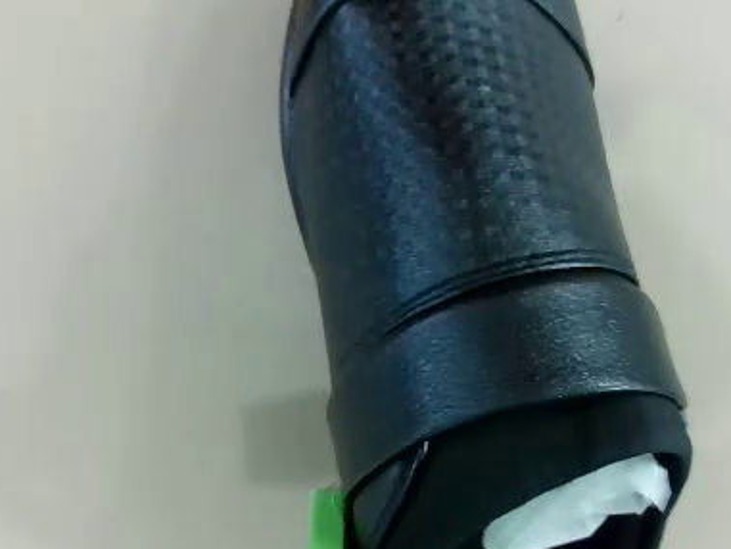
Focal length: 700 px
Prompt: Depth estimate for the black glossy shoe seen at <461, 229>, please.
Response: 12.1 centimeters

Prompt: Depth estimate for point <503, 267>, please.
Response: 11.7 centimeters

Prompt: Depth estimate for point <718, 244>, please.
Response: 21.3 centimeters

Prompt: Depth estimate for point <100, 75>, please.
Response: 20.7 centimeters

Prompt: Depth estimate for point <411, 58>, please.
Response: 13.4 centimeters

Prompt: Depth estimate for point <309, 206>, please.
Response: 14.5 centimeters

